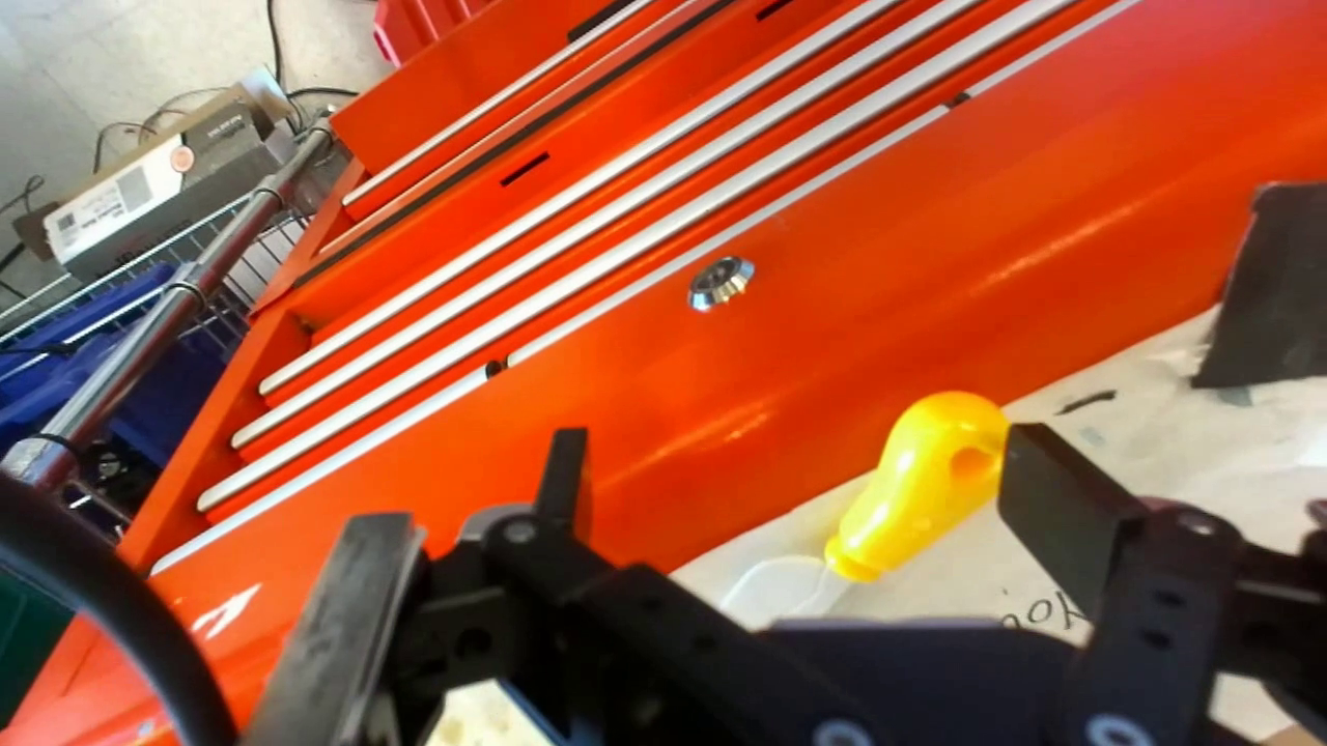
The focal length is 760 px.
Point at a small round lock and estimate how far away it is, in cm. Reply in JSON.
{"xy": [721, 282], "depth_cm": 22.8}
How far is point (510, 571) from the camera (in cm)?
10.7
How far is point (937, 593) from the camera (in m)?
0.210
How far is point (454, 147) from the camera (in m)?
0.598
